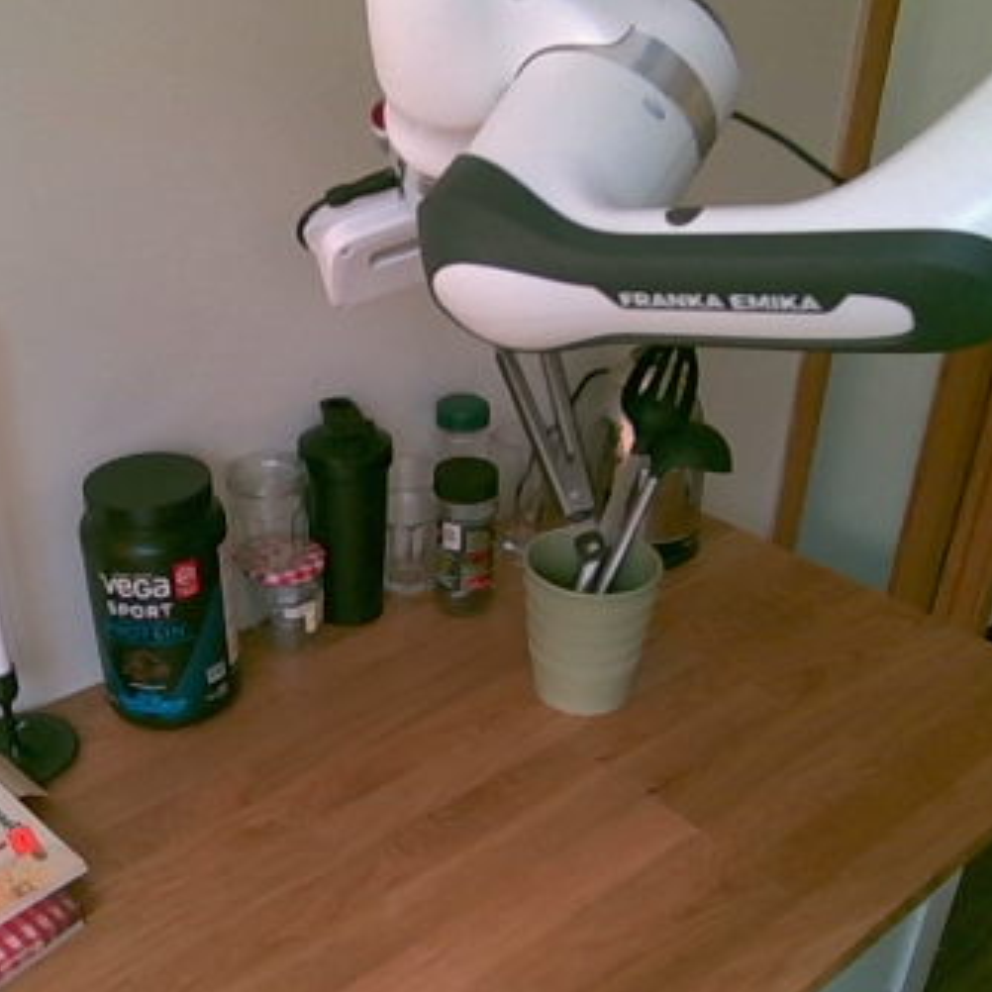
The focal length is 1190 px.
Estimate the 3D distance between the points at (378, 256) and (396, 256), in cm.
1.2
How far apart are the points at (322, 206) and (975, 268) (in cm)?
37.1
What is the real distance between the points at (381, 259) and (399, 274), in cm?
2.3
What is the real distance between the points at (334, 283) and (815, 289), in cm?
34.9
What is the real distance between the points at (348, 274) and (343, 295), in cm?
2.1
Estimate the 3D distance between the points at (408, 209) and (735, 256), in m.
0.275
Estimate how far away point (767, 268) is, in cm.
44.3
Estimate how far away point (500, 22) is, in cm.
52.8
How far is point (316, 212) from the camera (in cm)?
68.3
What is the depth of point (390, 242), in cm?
70.8
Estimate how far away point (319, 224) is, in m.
0.692
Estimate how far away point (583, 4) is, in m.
0.519
